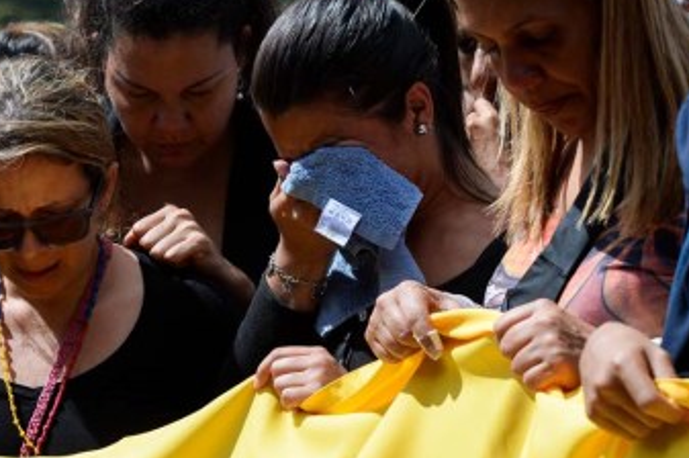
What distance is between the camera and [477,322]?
3402 millimetres

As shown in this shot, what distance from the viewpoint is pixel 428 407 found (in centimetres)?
345

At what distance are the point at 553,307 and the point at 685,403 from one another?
0.33 metres

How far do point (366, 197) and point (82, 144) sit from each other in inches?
24.2

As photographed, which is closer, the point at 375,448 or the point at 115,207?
the point at 375,448

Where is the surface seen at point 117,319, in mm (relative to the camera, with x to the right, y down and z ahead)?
(-447, 179, 4152)

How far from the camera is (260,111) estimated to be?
13.7ft

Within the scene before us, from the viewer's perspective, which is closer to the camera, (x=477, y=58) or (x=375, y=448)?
(x=375, y=448)

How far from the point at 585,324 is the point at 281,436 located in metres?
0.69

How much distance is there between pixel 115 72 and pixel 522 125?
1269mm

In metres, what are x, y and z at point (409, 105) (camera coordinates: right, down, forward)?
(0.13, -0.24, 4.12)

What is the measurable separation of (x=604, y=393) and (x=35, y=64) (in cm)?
185

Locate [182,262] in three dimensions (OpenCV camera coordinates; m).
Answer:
(-0.33, 0.07, 4.27)

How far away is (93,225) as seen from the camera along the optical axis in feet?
13.7

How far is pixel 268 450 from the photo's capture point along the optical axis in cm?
364

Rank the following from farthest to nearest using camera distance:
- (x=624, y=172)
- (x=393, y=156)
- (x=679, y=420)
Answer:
(x=393, y=156) > (x=624, y=172) > (x=679, y=420)

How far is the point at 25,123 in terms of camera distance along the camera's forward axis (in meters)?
4.12

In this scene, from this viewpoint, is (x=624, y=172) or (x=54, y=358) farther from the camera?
(x=54, y=358)

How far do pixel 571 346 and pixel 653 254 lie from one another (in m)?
0.29

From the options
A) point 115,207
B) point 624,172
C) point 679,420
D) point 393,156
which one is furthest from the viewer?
point 115,207

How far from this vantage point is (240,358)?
4.00 metres

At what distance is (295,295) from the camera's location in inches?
157

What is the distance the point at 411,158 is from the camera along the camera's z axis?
4.09 m
